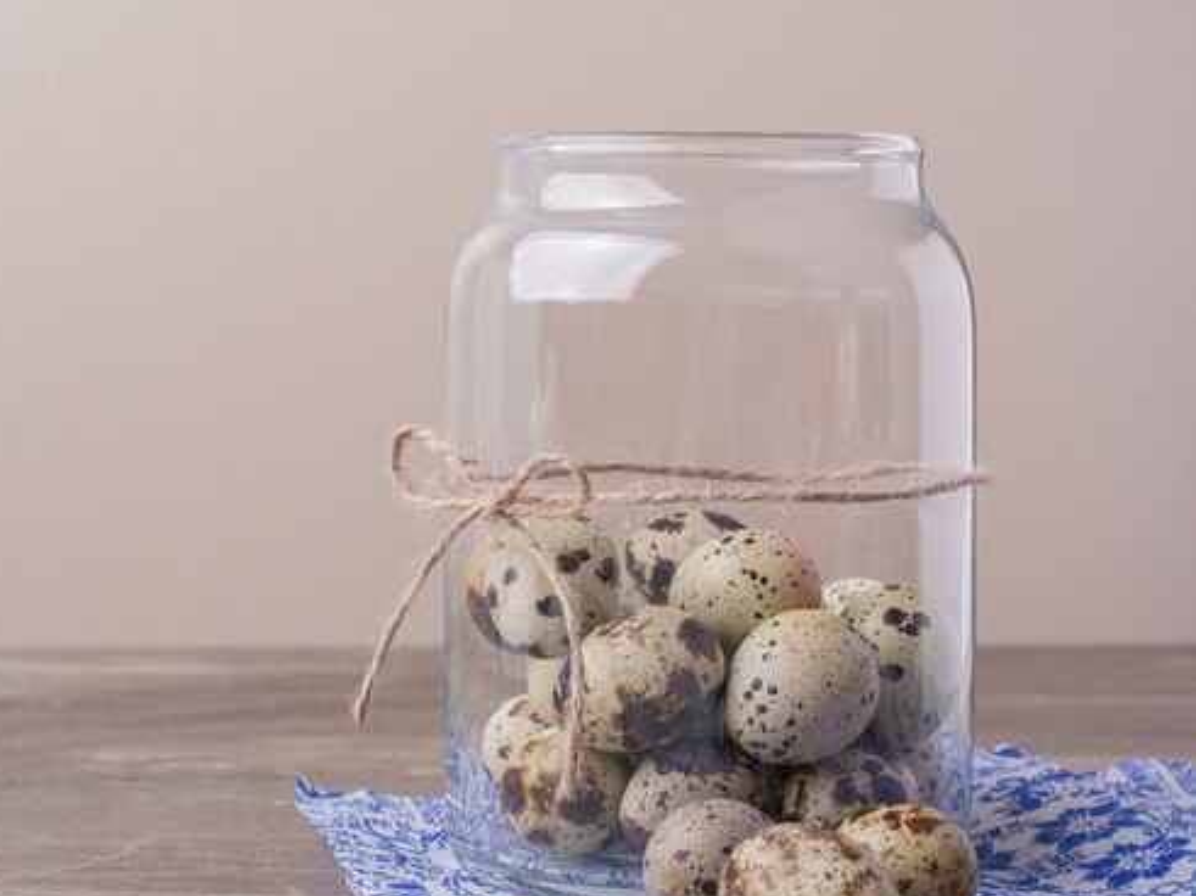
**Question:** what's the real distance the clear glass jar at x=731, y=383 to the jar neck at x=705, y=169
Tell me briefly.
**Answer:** approx 4.1 centimeters

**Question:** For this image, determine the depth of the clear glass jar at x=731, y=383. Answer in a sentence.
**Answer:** I'd say 65.4 centimeters.

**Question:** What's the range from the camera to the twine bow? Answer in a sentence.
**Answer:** The depth is 64.0 centimeters.

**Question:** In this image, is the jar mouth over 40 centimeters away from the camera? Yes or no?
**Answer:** Yes.

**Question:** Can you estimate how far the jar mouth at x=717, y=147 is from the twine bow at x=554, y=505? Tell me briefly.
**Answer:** Around 7.3 centimeters, point to point.

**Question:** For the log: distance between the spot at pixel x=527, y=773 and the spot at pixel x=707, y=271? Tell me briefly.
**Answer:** ~9.8 centimeters

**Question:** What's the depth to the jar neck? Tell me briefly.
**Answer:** Somewhere near 64.3 centimeters.

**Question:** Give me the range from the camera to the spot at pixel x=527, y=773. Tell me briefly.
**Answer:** Approximately 63.3 centimeters.

